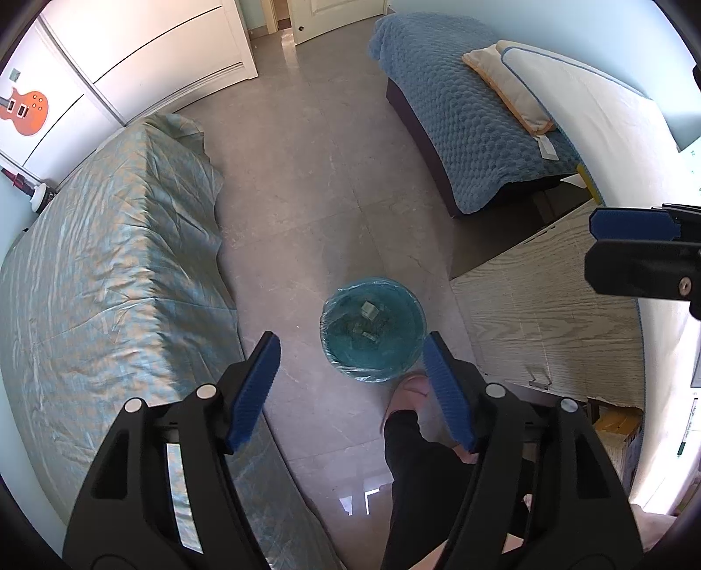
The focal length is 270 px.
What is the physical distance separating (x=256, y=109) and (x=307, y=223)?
0.66 meters

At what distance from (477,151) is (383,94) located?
72.0cm

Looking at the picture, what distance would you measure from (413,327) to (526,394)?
629mm

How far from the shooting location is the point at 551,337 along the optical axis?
39.1 cm

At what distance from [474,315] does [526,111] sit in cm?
57.9

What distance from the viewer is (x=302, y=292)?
85.1 centimetres

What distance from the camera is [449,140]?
0.65 meters

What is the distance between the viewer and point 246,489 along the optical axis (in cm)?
43.2

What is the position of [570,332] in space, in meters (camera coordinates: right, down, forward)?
(0.366, 0.097, 0.336)

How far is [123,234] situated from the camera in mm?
429

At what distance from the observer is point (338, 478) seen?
0.73m

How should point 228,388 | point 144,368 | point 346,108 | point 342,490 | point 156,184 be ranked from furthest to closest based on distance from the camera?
point 346,108, point 342,490, point 156,184, point 144,368, point 228,388

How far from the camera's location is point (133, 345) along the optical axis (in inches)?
15.22

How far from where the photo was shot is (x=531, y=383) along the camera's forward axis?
0.48 metres

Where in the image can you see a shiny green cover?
(110, 272)

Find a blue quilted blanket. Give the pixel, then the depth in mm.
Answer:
[465, 123], 558 mm

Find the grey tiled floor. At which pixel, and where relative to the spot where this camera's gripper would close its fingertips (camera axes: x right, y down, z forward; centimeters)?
(307, 176), offset (-16.2, -39.5, 80.7)

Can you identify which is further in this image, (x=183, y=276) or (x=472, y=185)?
(x=472, y=185)

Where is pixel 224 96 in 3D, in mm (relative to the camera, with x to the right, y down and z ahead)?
(-642, -900, 1043)

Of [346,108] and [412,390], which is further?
[346,108]
